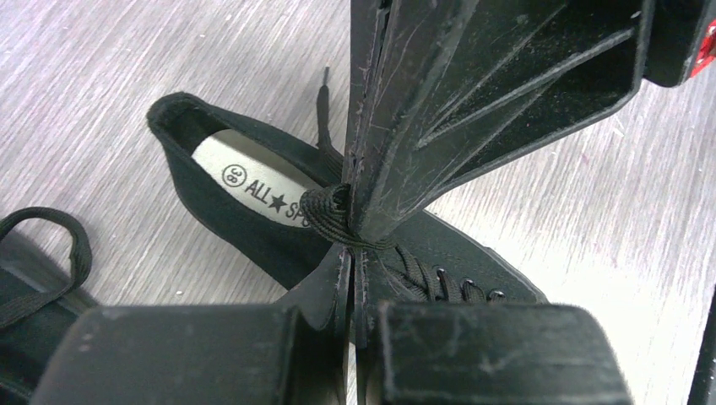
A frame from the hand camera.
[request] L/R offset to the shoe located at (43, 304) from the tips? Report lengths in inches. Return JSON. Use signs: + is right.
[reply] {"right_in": -5.5}
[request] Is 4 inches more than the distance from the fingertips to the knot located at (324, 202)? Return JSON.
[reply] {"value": true}
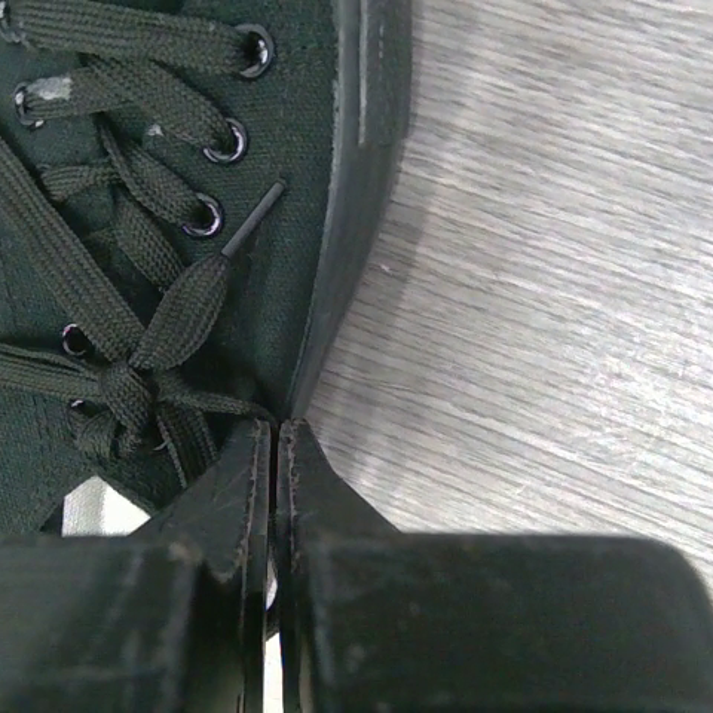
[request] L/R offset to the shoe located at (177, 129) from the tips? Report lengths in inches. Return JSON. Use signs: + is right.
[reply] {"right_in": -0.7}
